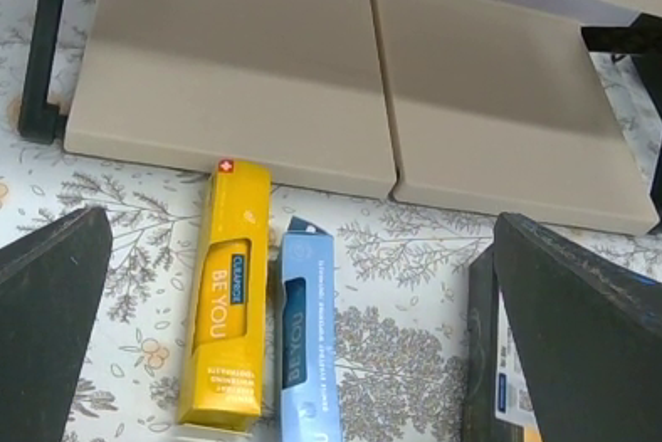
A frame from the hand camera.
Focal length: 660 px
Input: If I push the yellow carton at (224, 367) from its right side, will it move away from the centre or toward the centre of the photo?
Output: away from the centre
Input: If the image is split into two equal columns numbered 0 and 1 from the left, which holds the yellow carton at (224, 367), column 1 or column 0?
Output: column 0
